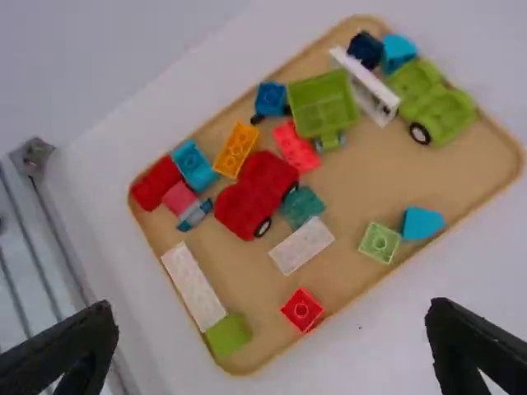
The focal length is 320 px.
> If I'm facing the camera, should I look to my left or right of the blue block at pixel x=422, y=222 to find the teal block at pixel x=302, y=205?
Right
> To shift a digital zoom from framing the blue block at pixel x=422, y=222 to framing the red car at pixel x=245, y=205, which horizontal direction must the view pan in the image, left or right?
Left
